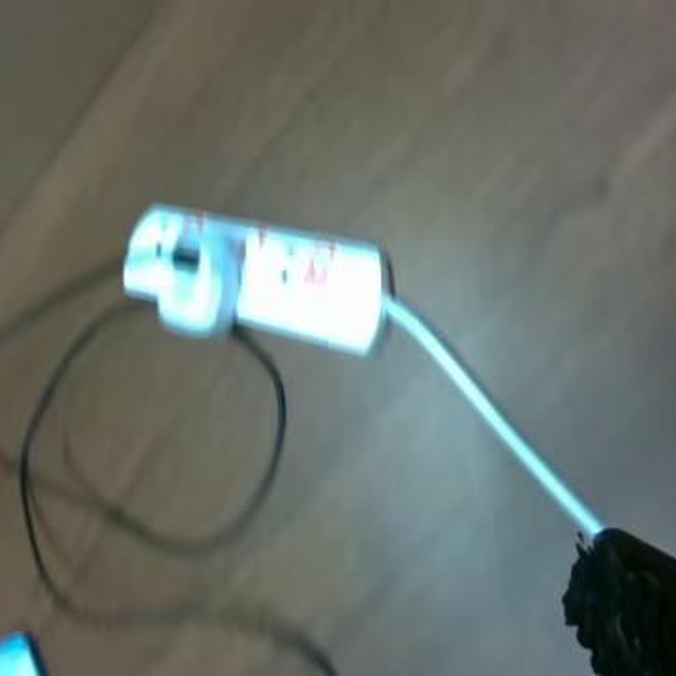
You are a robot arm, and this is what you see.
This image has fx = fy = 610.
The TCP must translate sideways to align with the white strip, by 6.9 centimetres right.
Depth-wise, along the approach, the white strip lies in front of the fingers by 30.1 centimetres.
